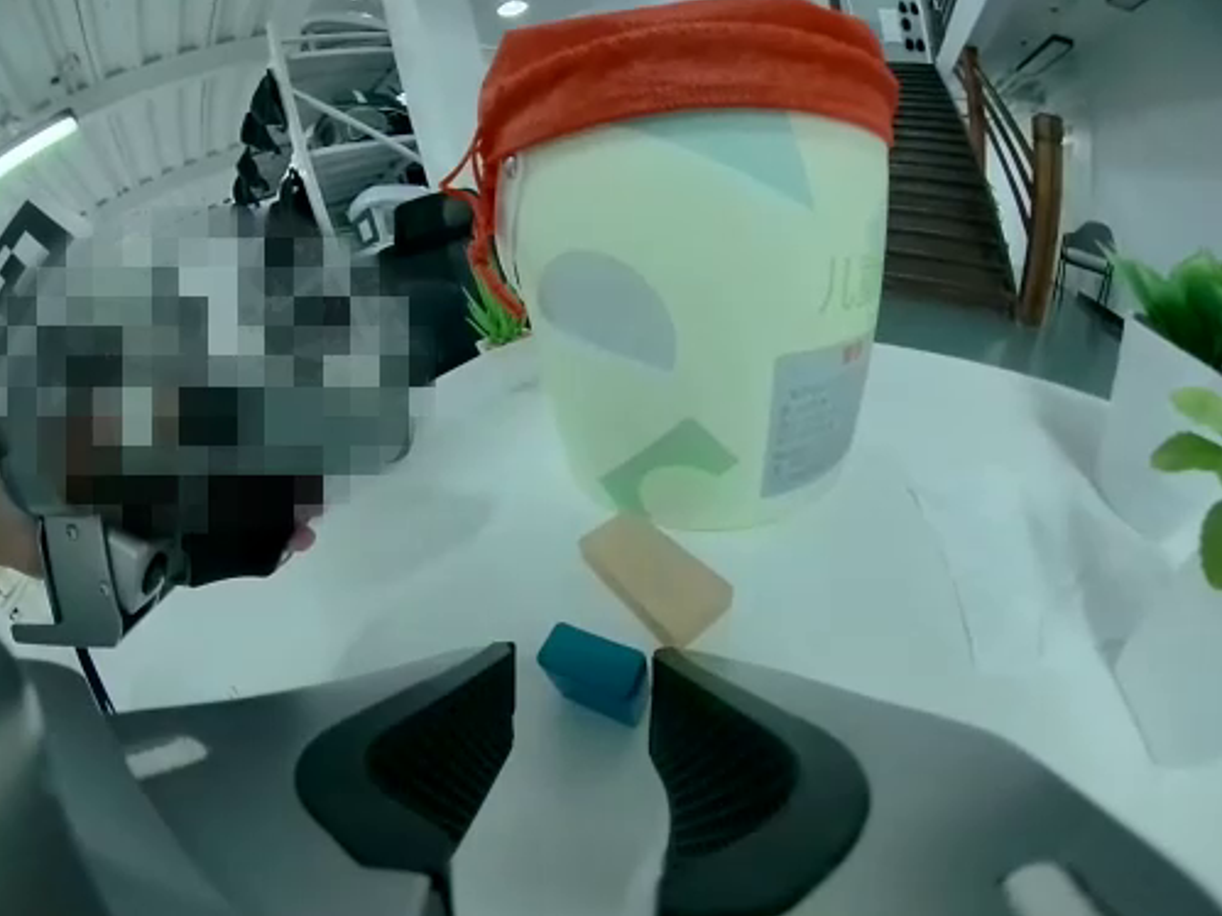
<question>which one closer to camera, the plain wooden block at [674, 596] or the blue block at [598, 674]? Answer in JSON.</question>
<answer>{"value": "blue block"}</answer>
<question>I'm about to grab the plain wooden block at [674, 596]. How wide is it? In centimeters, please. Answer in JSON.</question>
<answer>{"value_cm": 3.1}</answer>
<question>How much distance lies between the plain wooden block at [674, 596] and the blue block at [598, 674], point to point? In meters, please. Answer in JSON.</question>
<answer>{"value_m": 0.044}</answer>
